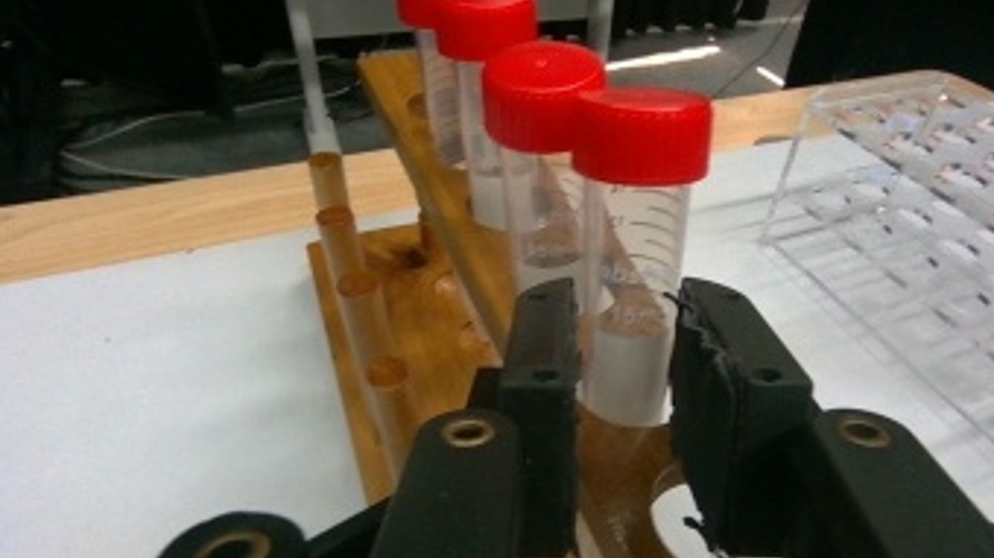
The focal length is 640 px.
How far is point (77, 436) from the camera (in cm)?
19.7
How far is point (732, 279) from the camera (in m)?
0.281
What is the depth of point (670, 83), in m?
2.006
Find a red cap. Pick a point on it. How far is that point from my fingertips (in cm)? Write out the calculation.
Where the fingertips would meet: pixel (621, 355), depth ~ 11.4 cm
Red cap: pixel (641, 138), depth ~ 7.8 cm
Forward = object depth - fingertip depth = 7.8 - 11.4 = -3.6 cm
Right of the fingertips ~ 0.0 cm
Down from the fingertips ~ -2.9 cm
Total distance = sqrt(forward**2 + right**2 + down**2) = sqrt((-3.6)**2 + 0.0**2 + (-2.9)**2) = 4.6 cm
